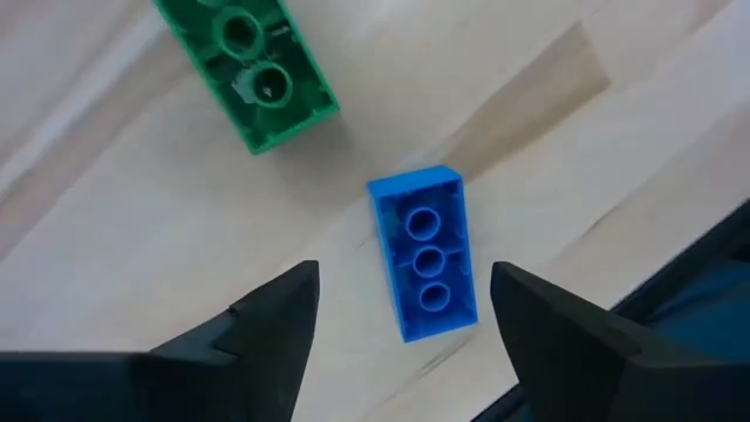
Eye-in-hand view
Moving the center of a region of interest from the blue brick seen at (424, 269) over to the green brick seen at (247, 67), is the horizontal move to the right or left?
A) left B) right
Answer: A) left
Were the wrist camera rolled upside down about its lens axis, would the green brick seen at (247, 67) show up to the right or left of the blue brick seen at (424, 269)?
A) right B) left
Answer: A) right
